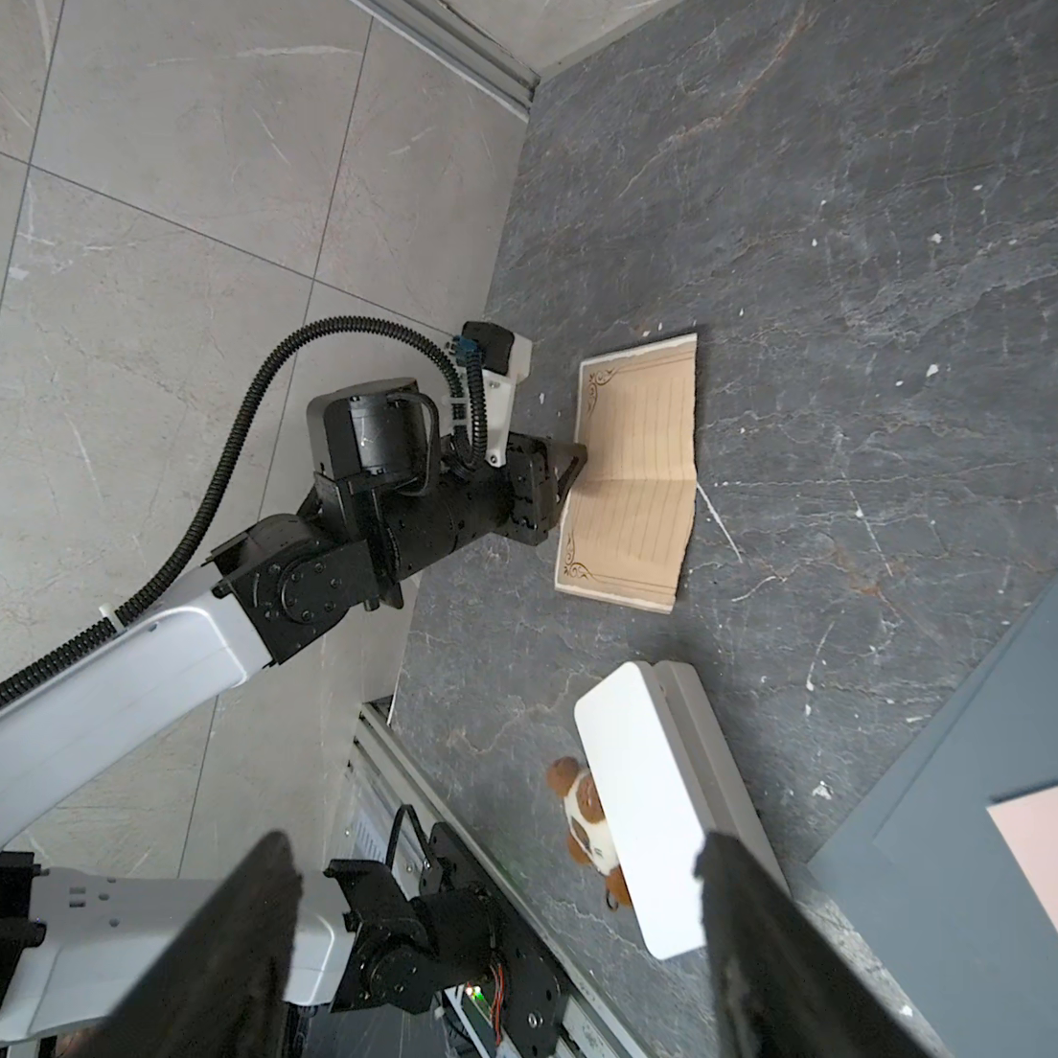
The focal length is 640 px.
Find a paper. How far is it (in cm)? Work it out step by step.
Position in the image: (627, 526)
Opposite edges: (617, 602), (648, 344)
Size in the image = sqrt((648 - 617)^2 + (602 - 344)^2) = 260 px
Real size: about 19.0 cm
Distance from the camera = focal length * real size / size in the image = 640 * 19.0 / 260 = 46.8 cm
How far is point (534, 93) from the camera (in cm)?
71.7
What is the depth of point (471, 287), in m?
0.783
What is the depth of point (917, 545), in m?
0.329
